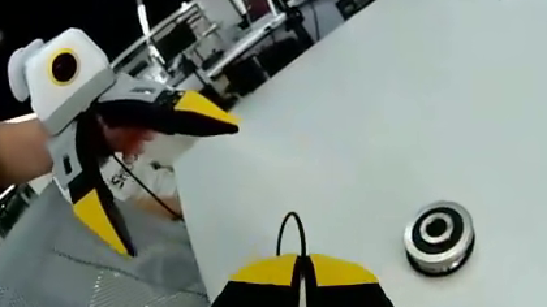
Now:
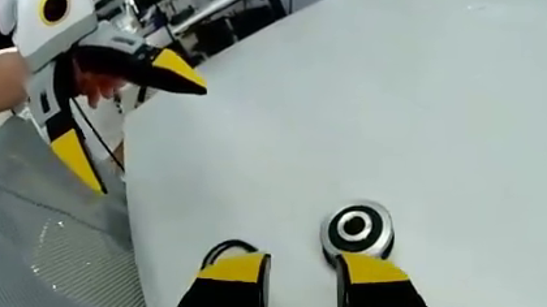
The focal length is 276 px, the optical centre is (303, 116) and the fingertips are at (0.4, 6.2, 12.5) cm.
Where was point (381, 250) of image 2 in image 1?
[462, 250]
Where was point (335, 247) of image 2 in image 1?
[419, 251]
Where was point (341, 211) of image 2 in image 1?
[422, 215]
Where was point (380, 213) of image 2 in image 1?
[460, 213]
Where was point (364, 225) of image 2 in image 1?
[445, 226]
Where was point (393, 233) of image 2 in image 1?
[474, 231]
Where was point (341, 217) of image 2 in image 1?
[423, 221]
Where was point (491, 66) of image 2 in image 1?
[524, 52]
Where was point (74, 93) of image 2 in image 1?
[109, 150]
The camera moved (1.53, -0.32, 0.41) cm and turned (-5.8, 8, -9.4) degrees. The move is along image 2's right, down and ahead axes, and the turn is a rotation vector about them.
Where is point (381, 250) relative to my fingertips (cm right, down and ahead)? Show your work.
Same point in image 1: (462, 250)
Lens distortion: too large to triangulate
Estimated depth ≈ 13.0 cm
Right of the camera ≈ 4.1 cm
Down from the camera ≈ 7.1 cm
Offset = (right, down, depth) - fingertips = (4.1, 7.1, 13.0) - (0.4, 6.2, 12.5) = (3.7, 0.9, 0.5) cm
Between the fingers? maybe
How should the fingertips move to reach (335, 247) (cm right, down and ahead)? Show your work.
Same point in image 1: (419, 251)
Lens distortion: too large to triangulate
Estimated depth ≈ 13.8 cm
Right of the camera ≈ 1.7 cm
Down from the camera ≈ 7.2 cm
Offset = (right, down, depth) - fingertips = (1.7, 7.2, 13.8) - (0.4, 6.2, 12.5) = (1.3, 1.0, 1.3) cm
Between the fingers? maybe
